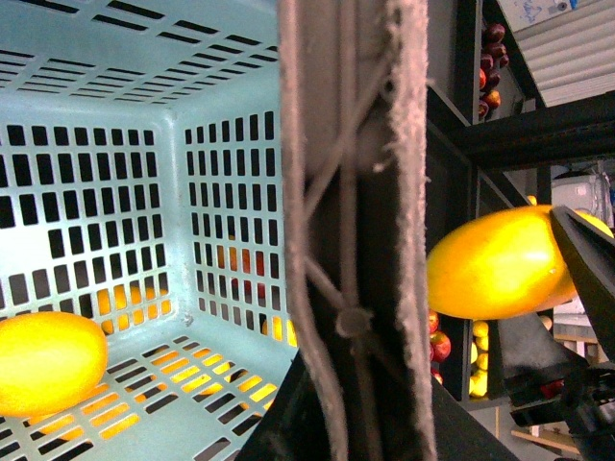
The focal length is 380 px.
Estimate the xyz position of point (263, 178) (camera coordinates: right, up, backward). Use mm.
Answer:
(-31, 40, -273)

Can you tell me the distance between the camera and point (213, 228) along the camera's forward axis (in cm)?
32.0

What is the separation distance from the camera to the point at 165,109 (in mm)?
313

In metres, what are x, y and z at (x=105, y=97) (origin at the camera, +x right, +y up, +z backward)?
(-0.141, 0.097, -0.267)

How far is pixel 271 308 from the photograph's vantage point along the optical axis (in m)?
0.294

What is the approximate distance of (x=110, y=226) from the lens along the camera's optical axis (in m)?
0.304

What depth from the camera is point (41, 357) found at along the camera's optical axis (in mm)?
230

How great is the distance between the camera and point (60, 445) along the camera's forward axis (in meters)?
0.232

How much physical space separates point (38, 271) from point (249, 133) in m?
0.180

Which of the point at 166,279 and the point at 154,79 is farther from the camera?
the point at 166,279

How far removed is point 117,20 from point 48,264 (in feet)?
0.636

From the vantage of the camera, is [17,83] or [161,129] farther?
[161,129]

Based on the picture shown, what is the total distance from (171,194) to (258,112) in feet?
0.392

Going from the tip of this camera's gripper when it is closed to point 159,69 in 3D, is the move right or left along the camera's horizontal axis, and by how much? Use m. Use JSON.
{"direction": "left", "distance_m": 0.093}

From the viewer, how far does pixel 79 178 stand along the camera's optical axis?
28.0 cm

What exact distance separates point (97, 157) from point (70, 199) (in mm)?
37

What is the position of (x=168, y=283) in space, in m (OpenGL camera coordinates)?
(-0.125, -0.044, -0.346)

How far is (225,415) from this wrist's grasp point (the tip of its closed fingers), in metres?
0.194

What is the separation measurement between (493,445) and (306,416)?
0.032 m

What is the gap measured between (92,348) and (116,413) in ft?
0.158

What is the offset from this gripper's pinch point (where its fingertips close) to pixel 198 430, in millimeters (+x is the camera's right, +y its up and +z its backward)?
(-78, -104, -141)

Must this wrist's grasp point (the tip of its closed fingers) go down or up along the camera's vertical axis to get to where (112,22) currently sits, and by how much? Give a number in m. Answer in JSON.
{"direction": "up", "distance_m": 0.108}

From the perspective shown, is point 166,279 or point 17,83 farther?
point 166,279

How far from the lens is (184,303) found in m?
0.357

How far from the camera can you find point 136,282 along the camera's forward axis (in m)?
0.328
